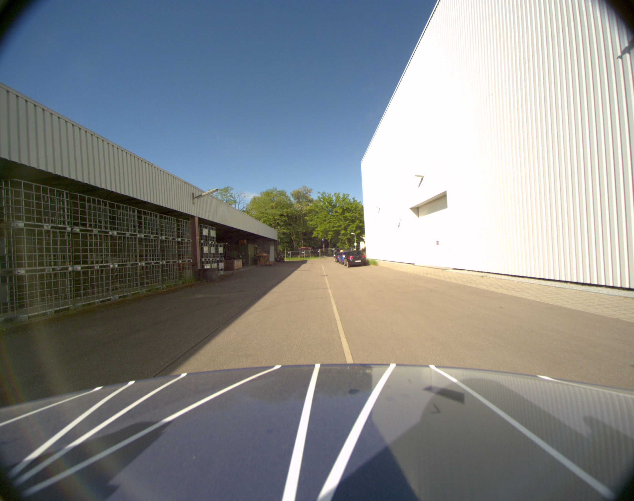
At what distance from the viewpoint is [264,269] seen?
2304 centimetres

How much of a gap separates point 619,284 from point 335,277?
11.2 meters

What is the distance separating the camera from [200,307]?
7.24m

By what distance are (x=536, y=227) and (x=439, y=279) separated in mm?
3770

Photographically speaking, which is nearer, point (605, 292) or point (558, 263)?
point (605, 292)

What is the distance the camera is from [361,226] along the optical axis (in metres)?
50.3

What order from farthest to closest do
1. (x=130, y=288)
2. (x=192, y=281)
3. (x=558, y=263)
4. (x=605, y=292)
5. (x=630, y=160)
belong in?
(x=192, y=281), (x=130, y=288), (x=558, y=263), (x=605, y=292), (x=630, y=160)

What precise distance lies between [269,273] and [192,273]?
599 centimetres

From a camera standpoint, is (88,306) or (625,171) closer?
(625,171)

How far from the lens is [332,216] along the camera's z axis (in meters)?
53.9

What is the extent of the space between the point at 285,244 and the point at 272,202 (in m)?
9.66

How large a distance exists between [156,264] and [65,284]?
139 inches

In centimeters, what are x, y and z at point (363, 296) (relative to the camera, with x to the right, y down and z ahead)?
(161, 156, 790)

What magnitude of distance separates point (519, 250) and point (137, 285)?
14369 mm

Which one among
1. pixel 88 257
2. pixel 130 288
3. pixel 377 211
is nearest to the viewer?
pixel 88 257

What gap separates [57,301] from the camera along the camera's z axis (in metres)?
6.10

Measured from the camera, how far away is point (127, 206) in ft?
47.9

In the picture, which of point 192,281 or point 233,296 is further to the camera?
point 192,281

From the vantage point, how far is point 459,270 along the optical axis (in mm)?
11312

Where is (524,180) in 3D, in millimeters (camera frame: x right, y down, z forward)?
(6953, -2443, 7495)

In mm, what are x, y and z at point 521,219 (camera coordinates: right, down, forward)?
(7079, -1158, 7740)

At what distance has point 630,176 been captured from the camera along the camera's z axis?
5.01 meters

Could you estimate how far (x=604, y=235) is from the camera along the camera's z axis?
18.2 ft
